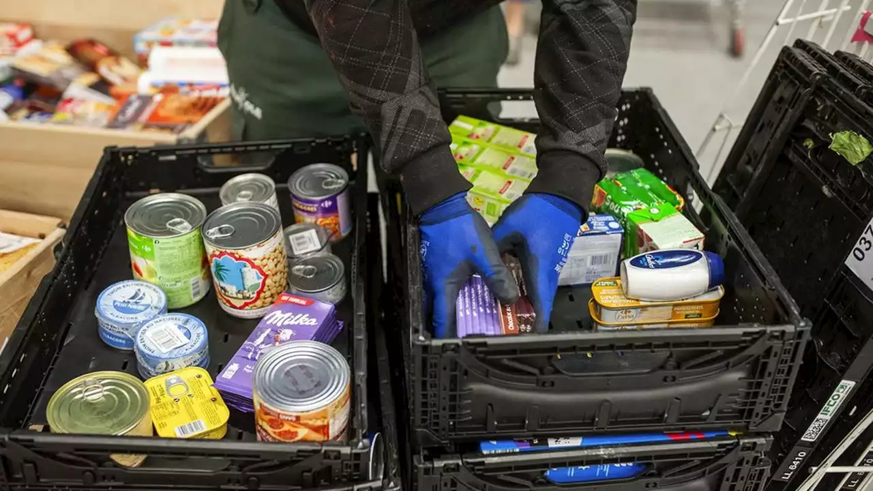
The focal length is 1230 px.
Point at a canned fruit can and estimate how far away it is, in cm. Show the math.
Location: (246, 258)
Edge pixels: (240, 202), (253, 318)
Size in the image = sqrt((253 - 240)^2 + (318 - 202)^2) = 117 px
Real size: about 12.9 cm
Depth = focal length * real size / size in the image = 1230 * 12.9 / 117 = 135.6 cm
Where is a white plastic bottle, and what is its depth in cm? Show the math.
Location: (671, 274)
Edge pixels: (622, 279), (723, 269)
Size in the image = sqrt((723 - 622)^2 + (279 - 269)^2) = 101 px
Real size: about 10.6 cm
Depth = focal length * real size / size in the image = 1230 * 10.6 / 101 = 129.1 cm
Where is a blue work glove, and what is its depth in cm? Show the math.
Location: (459, 260)
Edge pixels: (454, 196), (455, 335)
Size in the image = sqrt((455 - 454)^2 + (335 - 196)^2) = 139 px
Real size: about 14.6 cm
Depth = focal length * real size / size in the image = 1230 * 14.6 / 139 = 129.2 cm
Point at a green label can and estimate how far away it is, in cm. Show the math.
Location: (169, 246)
Edge pixels: (153, 195), (187, 306)
Size in the image = sqrt((187 - 153)^2 + (306 - 195)^2) = 116 px
Real size: about 13.1 cm
Depth = focal length * real size / size in the image = 1230 * 13.1 / 116 = 138.9 cm
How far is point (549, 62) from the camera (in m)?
1.39
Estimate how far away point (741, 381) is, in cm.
121.8
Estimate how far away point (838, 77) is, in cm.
136.3
